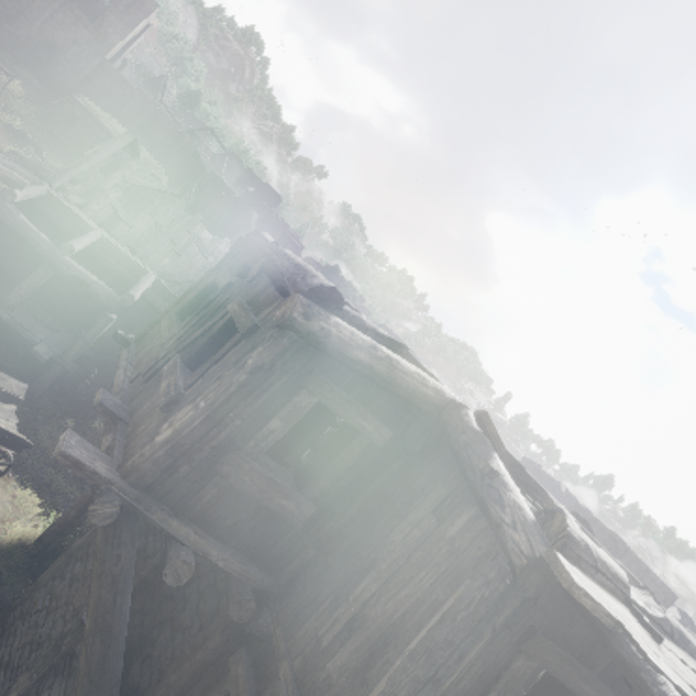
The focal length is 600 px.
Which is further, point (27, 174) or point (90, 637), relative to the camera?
point (27, 174)

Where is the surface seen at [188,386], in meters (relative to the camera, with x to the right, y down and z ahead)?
(-1.87, 0.39, 7.04)

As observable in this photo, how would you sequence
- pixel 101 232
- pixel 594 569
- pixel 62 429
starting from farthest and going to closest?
pixel 101 232 → pixel 62 429 → pixel 594 569

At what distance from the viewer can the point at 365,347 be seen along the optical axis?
272 inches

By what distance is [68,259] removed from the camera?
685 inches

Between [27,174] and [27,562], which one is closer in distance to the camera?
[27,562]

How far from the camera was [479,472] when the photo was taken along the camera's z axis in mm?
6566

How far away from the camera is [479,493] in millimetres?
6397

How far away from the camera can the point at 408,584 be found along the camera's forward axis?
6.25 metres

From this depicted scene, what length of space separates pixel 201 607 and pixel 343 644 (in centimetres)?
247

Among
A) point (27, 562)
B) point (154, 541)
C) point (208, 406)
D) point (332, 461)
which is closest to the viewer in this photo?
point (208, 406)

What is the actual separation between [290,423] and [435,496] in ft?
5.73

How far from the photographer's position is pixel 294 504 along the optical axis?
23.6 feet

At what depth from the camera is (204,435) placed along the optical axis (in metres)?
6.61

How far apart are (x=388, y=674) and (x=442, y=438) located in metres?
2.55

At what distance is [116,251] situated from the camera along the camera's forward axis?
64.4ft

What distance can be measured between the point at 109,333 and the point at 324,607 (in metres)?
15.7

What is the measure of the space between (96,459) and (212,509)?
54.2 inches

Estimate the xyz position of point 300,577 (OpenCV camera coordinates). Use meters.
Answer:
(-0.57, 2.54, 7.31)

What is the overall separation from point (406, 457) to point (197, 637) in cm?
324

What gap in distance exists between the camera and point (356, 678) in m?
5.99

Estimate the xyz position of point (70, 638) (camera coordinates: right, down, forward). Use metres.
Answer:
(-4.12, 4.17, 9.45)

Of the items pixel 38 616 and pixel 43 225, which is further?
pixel 43 225
